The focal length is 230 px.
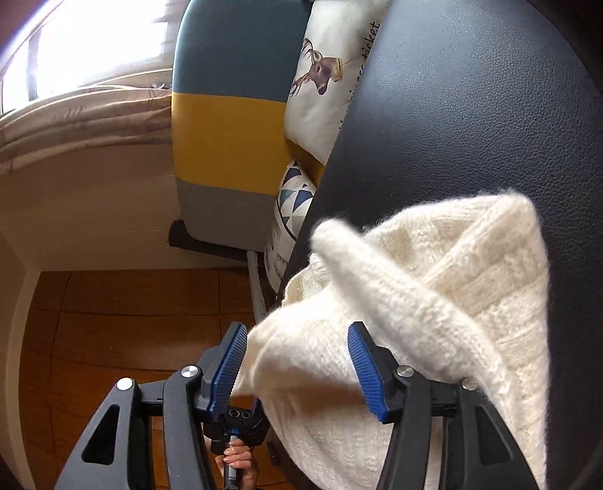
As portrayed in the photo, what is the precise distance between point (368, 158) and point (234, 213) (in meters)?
0.89

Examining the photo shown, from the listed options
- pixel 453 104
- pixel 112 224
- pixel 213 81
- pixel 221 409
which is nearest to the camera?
pixel 221 409

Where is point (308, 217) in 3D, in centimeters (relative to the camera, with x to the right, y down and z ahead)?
(1.8, -6.9, 34.4)

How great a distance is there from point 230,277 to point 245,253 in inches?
18.84

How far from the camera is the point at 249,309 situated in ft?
5.20

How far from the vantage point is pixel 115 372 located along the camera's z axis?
100.9 cm

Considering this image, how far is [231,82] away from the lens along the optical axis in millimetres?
552

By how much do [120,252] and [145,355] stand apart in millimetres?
738

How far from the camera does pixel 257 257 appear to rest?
1.20 metres

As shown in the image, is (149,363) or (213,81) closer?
(213,81)

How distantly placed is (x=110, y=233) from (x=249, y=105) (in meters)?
1.25

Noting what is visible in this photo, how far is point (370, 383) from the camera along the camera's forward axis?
0.257 feet

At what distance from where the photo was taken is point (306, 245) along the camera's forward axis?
350 mm

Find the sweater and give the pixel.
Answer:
(433,301)

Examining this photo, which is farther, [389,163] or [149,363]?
[149,363]

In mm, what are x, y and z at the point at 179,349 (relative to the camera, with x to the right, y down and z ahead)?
(-736, 541, 1262)

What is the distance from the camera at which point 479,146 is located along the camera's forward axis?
0.281ft

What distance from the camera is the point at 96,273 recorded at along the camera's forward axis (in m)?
1.33

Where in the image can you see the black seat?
(470, 112)
